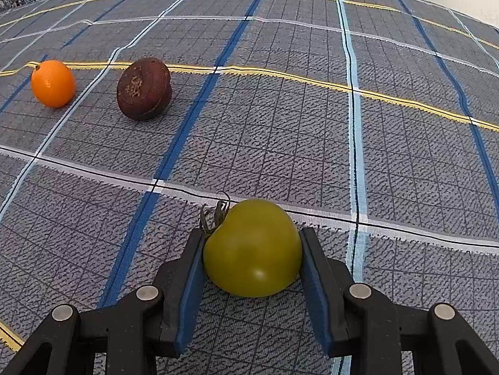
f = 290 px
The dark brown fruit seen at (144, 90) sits 17 centimetres from the camera.
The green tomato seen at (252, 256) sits 10 centimetres from the camera.
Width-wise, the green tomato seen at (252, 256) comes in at 3 centimetres.
